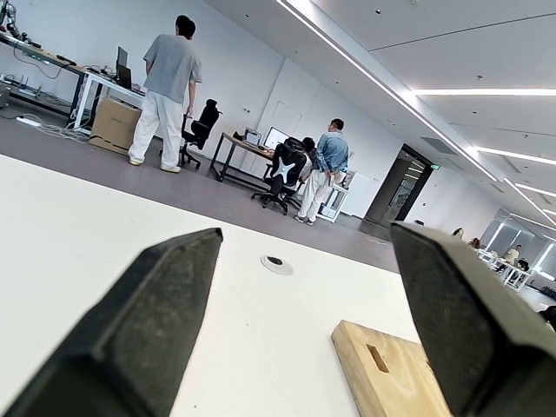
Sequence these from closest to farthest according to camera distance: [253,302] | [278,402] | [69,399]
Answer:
1. [69,399]
2. [278,402]
3. [253,302]

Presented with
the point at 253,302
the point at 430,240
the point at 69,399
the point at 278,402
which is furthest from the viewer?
the point at 253,302

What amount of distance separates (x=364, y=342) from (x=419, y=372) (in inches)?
2.53

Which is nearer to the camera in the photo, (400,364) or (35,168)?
(400,364)

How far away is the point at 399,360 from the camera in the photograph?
11.58 inches

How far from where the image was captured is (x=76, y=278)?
241 millimetres

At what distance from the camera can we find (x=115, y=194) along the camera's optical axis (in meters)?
0.441

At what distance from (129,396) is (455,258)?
7.5 centimetres

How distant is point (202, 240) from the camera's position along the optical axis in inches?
3.25

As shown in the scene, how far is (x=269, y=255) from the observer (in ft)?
1.635

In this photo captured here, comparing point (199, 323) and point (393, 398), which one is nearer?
point (199, 323)

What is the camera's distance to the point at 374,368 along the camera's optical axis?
0.265 m

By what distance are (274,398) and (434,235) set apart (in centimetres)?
21.4

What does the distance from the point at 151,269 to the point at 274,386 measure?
219mm

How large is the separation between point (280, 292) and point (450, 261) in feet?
1.138

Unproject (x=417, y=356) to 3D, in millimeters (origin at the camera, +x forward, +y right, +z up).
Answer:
(314, 148, -160)

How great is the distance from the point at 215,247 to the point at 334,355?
27.5cm

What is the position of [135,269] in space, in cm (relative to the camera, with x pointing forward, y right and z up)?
(6.0, -3.6, -1.1)

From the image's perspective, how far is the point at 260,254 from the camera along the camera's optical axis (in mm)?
486

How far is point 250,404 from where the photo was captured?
20.6cm

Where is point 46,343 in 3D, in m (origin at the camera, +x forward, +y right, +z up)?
(0.176, -0.166, -0.082)

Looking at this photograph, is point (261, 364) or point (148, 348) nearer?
point (148, 348)

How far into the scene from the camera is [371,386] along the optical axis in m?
0.243
